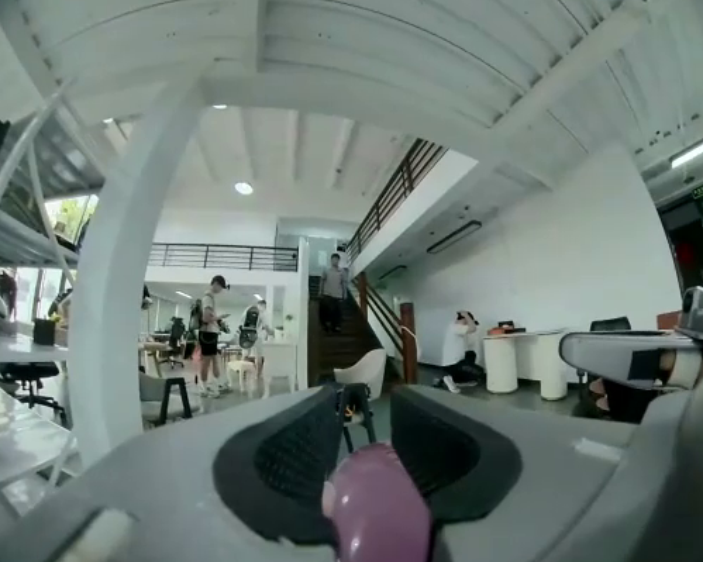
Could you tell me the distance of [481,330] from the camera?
294.7 centimetres

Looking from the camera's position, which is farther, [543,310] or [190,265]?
[190,265]

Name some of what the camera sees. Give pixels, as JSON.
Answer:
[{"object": "cooker", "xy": [382, 527]}]

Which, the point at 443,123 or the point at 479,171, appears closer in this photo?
the point at 443,123

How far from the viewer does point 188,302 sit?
18.916 feet

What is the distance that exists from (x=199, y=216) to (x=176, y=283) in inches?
85.10

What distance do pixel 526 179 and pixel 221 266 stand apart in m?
7.13

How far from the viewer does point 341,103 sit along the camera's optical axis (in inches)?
46.37

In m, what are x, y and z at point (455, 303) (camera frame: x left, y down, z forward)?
(-1.860, 0.404, 3.531)

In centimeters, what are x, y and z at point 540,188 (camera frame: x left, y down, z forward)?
(-238.9, -119.2, 200.9)

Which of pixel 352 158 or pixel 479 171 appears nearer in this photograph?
pixel 479 171

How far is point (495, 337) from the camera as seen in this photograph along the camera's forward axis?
2.29 metres

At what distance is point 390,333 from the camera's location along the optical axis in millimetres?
3534

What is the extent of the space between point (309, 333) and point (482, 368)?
2.40m

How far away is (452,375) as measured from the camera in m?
2.54

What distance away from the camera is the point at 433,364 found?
13.034ft

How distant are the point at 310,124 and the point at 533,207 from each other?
4635mm

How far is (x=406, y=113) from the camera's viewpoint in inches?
49.69
